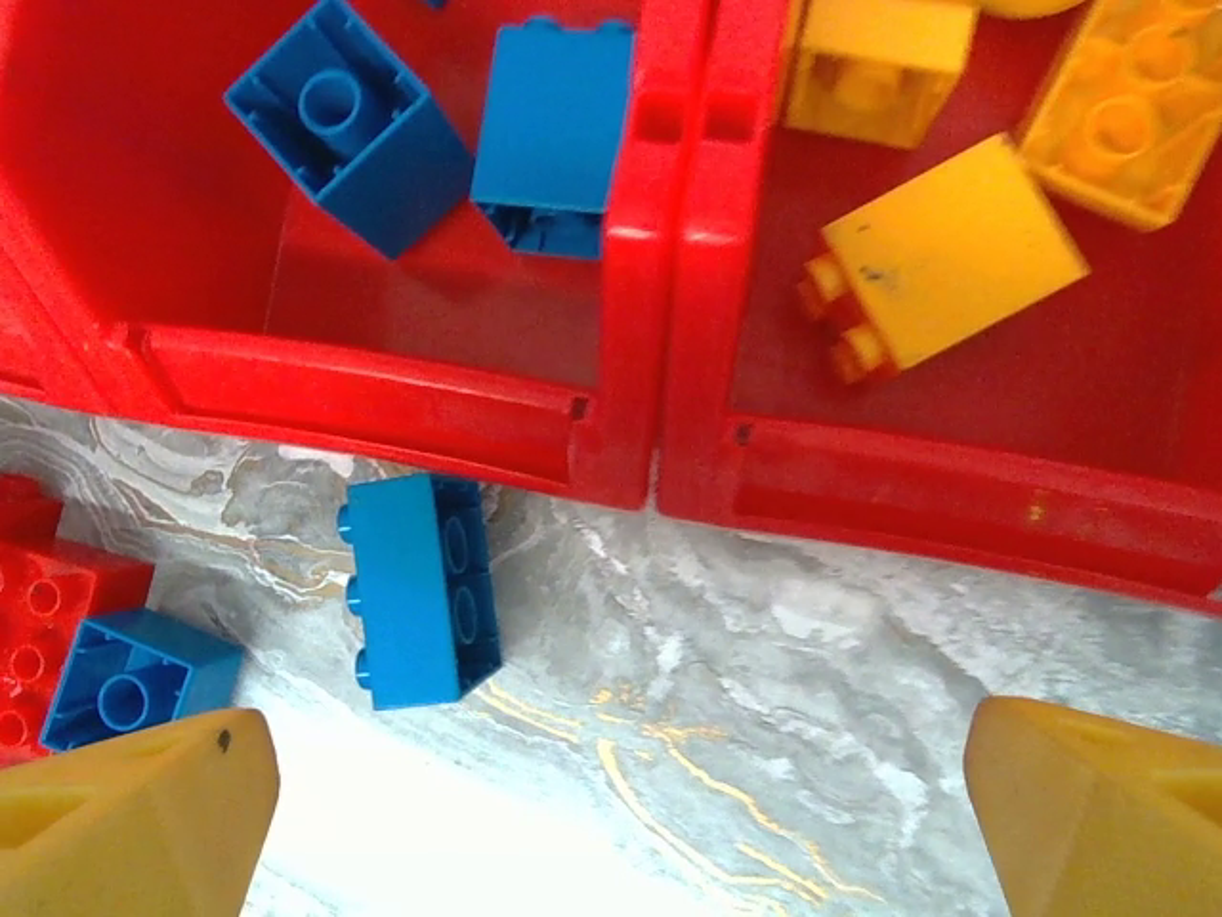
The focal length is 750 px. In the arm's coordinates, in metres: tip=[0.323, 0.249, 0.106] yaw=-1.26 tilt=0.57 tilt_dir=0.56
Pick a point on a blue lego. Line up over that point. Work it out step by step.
Blue lego: at (142, 669)
Where the gripper would land: (675, 646)
Error right in the image ≈ -0.125 m
Error up in the image ≈ -0.003 m
Image right, in the arm's axes = (cos(yaw), sin(yaw)) = (cos(-1.26), sin(-1.26)) = (0.306, -0.952)
Image up, in the arm's axes = (-sin(yaw), cos(yaw)) = (0.952, 0.306)
Move = error right × image right + error up × image up = -0.125 × (0.306, -0.952) + (-0.003) × (0.952, 0.306) = (-0.041, 0.118) m
Goal = tip + move = (0.323, 0.249) + (-0.041, 0.118) = (0.282, 0.367) m
Distance to move = √((-0.041)² + 0.118²) = 0.125 m
Already lined up (within 0.02 m)? 0.125 ≥ 0.02, so no
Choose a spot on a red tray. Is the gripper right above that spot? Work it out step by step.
Red tray: at (1110, 497)
Where the gripper would land: (675, 646)
Error right in the image ≈ 0.077 m
Error up in the image ≈ 0.031 m
Image right, in the arm's axes = (cos(yaw), sin(yaw)) = (cos(-1.26), sin(-1.26)) = (0.306, -0.952)
Image up, in the arm's axes = (-sin(yaw), cos(yaw)) = (0.952, 0.306)
Move = error right × image right + error up × image up = 0.077 × (0.306, -0.952) + 0.031 × (0.952, 0.306) = (0.053, -0.064) m
Goal = tip + move = (0.323, 0.249) + (0.053, -0.064) = (0.376, 0.185) m
Distance to move = √(0.053² + (-0.064)²) = 0.083 m
Lined up (within 0.02 m)? 0.083 ≥ 0.02, so no
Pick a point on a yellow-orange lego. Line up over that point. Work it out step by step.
Yellow-orange lego: at (1127, 119)
Where the gripper would land: (675, 646)
Error right in the image ≈ 0.094 m
Error up in the image ≈ 0.106 m
Image right, in the arm's axes = (cos(yaw), sin(yaw)) = (cos(-1.26), sin(-1.26)) = (0.306, -0.952)
Image up, in the arm's axes = (-sin(yaw), cos(yaw)) = (0.952, 0.306)
Move = error right × image right + error up × image up = 0.094 × (0.306, -0.952) + 0.106 × (0.952, 0.306) = (0.130, -0.057) m
Goal = tip + move = (0.323, 0.249) + (0.130, -0.057) = (0.453, 0.192) m
Distance to move = √(0.130² + (-0.057)²) = 0.142 m
Already lined up (within 0.02 m)? 0.142 ≥ 0.02, so no
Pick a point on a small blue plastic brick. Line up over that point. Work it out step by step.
Small blue plastic brick: at (340, 113)
Where the gripper would land: (675, 646)
Error right in the image ≈ -0.065 m
Error up in the image ≈ 0.115 m
Image right, in the arm's axes = (cos(yaw), sin(yaw)) = (cos(-1.26), sin(-1.26)) = (0.306, -0.952)
Image up, in the arm's axes = (-sin(yaw), cos(yaw)) = (0.952, 0.306)
Move = error right × image right + error up × image up = -0.065 × (0.306, -0.952) + 0.115 × (0.952, 0.306) = (0.090, 0.097) m
Goal = tip + move = (0.323, 0.249) + (0.090, 0.097) = (0.413, 0.346) m
Distance to move = √(0.090² + 0.097²) = 0.132 m
Already lined up (within 0.02 m)? 0.132 ≥ 0.02, so no
